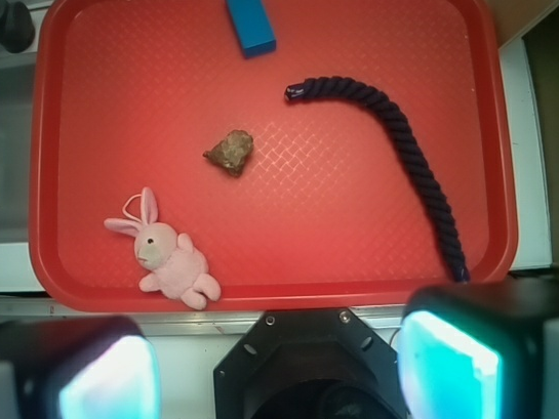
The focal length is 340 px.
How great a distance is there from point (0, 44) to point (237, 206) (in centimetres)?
28.3

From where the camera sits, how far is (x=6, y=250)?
289 mm

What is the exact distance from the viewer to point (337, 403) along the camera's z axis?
7.41 inches

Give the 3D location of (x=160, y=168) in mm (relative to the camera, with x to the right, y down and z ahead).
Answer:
(-102, -35, 289)

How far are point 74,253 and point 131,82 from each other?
0.157 meters

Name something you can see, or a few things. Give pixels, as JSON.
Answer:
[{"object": "rope", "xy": [411, 152]}]

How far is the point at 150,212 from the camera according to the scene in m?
0.277

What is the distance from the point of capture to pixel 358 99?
11.48 inches

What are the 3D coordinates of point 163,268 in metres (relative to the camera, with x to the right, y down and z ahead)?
(-0.089, 0.046, 0.259)

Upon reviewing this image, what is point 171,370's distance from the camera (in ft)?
0.911

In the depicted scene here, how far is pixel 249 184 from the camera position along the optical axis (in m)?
0.289

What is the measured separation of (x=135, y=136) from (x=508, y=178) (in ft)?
1.063

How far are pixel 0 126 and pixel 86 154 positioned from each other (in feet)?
0.326

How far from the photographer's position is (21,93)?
30.1 cm

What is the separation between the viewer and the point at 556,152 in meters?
0.286
